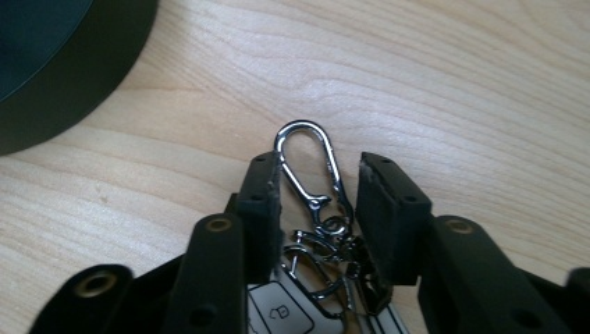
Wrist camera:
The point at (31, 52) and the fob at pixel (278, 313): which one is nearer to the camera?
the fob at pixel (278, 313)
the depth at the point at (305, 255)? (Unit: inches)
approx. 4.3 in
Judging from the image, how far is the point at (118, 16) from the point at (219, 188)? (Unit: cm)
approx. 6.9 cm
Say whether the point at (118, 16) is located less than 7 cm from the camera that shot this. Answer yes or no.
no
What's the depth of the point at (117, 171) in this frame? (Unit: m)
approx. 0.116 m
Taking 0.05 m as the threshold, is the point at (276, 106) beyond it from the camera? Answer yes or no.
yes
